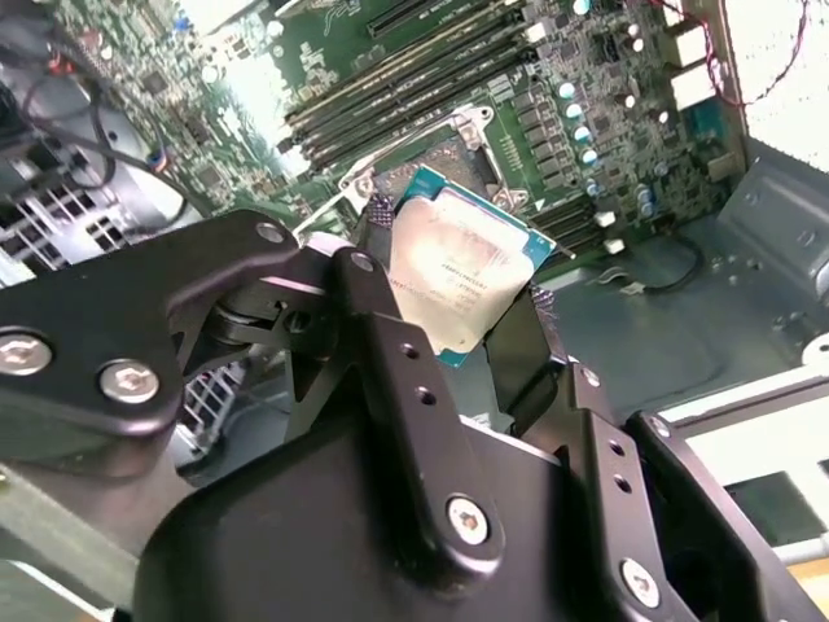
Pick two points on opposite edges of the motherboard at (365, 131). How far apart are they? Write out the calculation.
Real size ≈ 33.8 cm
Edges: (143, 131), (727, 131)
Apparent size = 727 − 143 = 584 px
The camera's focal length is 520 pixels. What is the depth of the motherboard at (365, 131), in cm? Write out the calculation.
Distance = focal length × real size / apparent size = 520 × 33.8 / 584 = 30.1 cm
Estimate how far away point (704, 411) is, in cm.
21.1
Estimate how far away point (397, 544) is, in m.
0.063
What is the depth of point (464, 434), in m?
0.076
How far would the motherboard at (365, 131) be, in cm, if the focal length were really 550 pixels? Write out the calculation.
Distance = focal length × real size / apparent size = 550 × 33.8 / 584 = 31.8 cm
